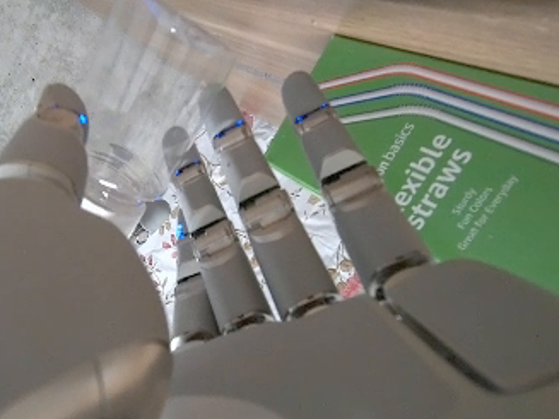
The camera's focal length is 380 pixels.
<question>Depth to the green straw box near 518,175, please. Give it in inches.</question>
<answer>7 in</answer>
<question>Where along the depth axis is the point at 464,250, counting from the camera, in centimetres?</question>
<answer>19 cm</answer>
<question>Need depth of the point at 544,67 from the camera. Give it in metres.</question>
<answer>0.18 m</answer>
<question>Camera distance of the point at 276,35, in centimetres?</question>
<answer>29 cm</answer>
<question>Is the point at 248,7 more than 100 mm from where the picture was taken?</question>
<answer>Yes</answer>
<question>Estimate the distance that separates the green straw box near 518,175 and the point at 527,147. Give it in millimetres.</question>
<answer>10 mm</answer>
